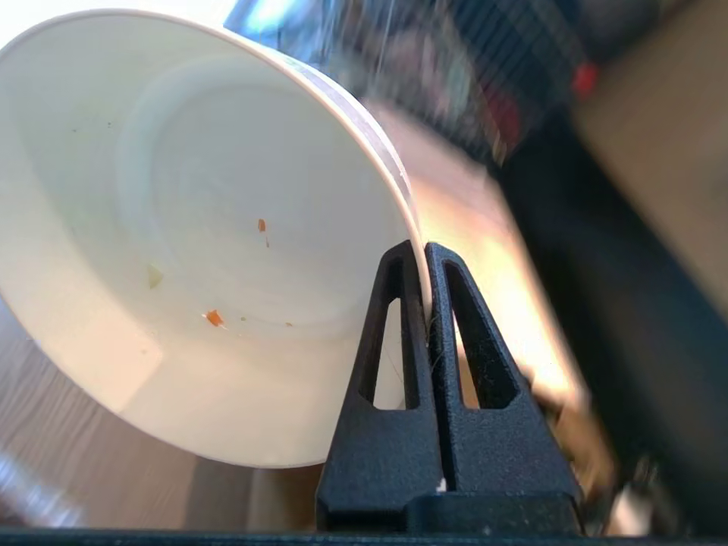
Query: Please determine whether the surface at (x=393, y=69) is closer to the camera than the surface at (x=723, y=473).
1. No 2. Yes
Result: 1
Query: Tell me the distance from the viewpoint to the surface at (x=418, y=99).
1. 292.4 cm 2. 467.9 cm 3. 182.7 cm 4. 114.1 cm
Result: 4
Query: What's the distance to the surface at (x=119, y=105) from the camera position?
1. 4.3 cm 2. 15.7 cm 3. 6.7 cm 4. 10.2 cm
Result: 2
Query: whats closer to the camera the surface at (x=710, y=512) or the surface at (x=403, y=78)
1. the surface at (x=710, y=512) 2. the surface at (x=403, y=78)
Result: 1
